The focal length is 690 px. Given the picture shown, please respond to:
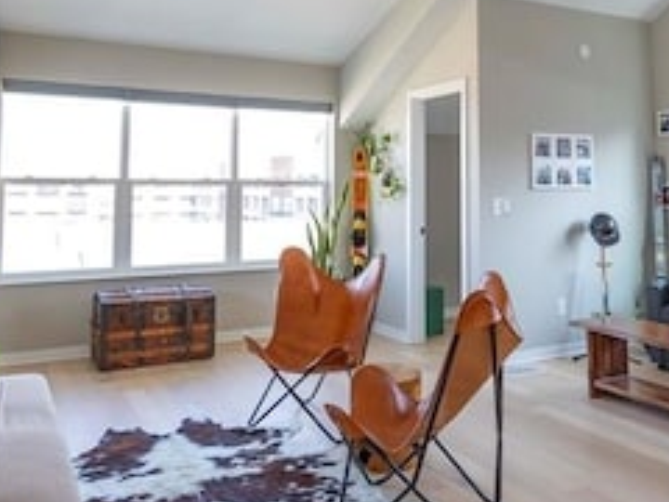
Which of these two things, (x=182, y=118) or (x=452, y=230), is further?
(x=452, y=230)

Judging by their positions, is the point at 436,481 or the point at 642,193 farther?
the point at 642,193

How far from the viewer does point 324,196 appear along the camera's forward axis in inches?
262

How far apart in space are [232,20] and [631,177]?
12.1 ft

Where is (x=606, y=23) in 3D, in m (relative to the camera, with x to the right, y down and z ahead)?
(2.40, -2.01, 5.66)

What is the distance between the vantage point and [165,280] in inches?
240

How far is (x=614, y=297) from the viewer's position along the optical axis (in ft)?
19.3

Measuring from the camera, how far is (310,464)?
11.7ft

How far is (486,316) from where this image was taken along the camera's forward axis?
2.48 meters

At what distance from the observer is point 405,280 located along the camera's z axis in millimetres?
6133

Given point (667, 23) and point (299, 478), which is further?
point (667, 23)

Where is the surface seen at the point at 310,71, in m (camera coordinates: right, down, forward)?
(-0.20, -1.75, 6.45)

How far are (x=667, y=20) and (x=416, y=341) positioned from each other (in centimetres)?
361

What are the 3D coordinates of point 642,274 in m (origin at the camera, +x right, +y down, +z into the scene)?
(2.73, 0.17, 5.98)

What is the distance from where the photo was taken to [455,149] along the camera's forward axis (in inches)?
293

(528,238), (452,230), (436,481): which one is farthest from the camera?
(452,230)

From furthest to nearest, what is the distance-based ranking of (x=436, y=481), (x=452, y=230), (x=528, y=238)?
(x=452, y=230) > (x=528, y=238) > (x=436, y=481)

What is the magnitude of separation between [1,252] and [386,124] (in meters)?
3.30

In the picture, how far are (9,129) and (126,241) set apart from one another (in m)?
1.25

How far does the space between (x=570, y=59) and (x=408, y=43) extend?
138 centimetres

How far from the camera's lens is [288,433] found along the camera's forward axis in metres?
4.01

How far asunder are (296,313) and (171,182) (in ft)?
7.44

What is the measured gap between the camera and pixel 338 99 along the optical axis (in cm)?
657
